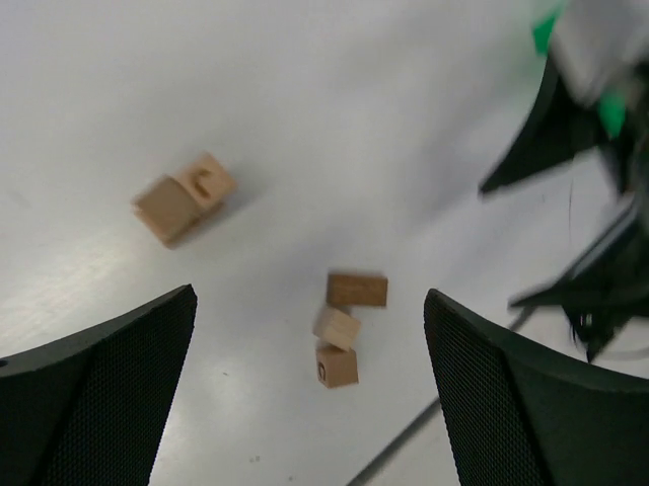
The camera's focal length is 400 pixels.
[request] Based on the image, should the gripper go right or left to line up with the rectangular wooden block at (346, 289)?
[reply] right
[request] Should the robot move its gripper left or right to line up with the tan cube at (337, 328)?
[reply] right
